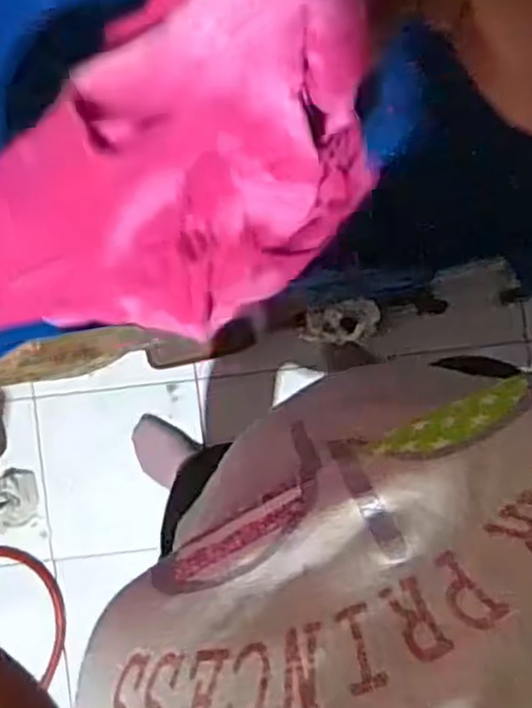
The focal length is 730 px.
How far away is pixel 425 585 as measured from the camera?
0.733 ft

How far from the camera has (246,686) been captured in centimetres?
22.1

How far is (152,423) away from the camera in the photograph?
4.361 ft

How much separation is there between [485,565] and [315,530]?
0.199ft

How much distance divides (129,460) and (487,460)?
45.20 inches

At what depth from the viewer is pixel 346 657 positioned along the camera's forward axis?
21.6 cm

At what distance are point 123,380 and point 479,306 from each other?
63.5 centimetres

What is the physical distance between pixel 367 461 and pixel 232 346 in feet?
3.075

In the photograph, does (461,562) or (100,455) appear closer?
(461,562)

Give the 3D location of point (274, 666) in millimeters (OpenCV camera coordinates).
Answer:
(3, 96, 222)

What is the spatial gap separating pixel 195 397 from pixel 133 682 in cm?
108.3

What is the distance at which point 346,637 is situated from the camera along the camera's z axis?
0.221 meters

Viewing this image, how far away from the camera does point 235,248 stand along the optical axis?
281mm

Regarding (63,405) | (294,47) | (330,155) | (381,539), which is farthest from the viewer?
(63,405)

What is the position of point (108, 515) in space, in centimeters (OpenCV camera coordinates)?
(-29.0, 29.8, 134.2)

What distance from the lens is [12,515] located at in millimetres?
1333

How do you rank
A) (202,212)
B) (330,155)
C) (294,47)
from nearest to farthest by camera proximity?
(294,47) → (202,212) → (330,155)

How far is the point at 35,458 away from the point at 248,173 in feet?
3.874

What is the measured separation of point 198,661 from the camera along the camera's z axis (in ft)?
0.767

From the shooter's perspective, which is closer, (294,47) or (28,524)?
(294,47)

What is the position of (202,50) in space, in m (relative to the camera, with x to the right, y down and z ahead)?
(-0.017, -0.084, 0.205)

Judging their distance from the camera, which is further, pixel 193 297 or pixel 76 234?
pixel 193 297

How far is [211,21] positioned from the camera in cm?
19.9
